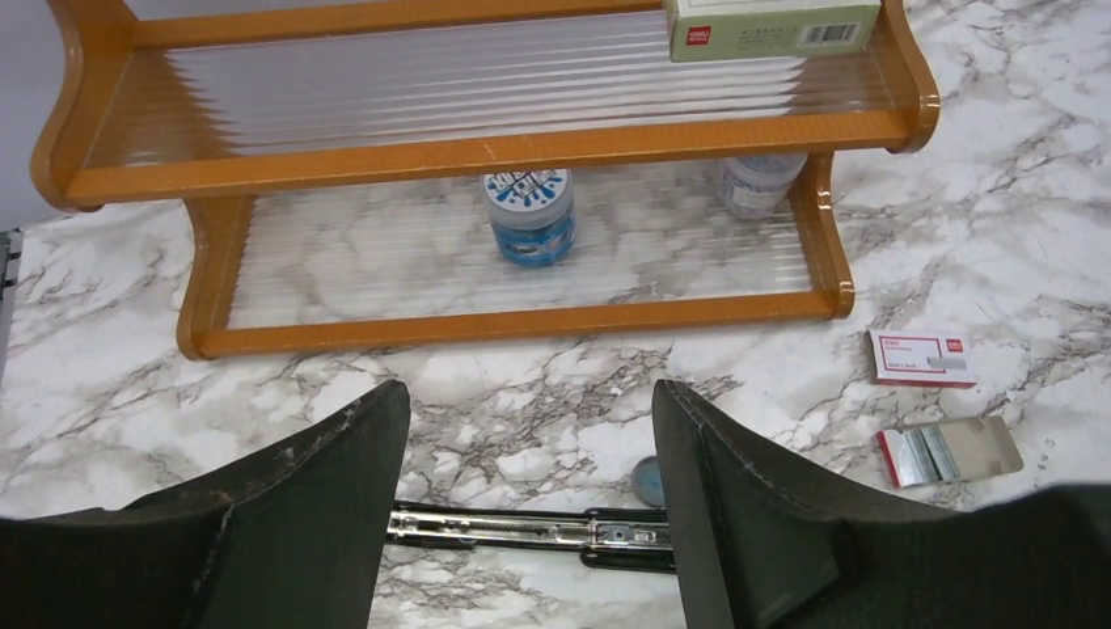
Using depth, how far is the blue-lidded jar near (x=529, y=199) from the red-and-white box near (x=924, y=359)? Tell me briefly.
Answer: Best guess: 0.302 metres.
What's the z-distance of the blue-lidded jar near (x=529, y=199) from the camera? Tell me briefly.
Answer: Close to 0.386 metres.
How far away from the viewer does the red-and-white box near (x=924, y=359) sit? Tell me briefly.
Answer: 0.402 metres from the camera.
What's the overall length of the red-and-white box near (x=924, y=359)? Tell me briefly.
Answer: close to 0.067 metres
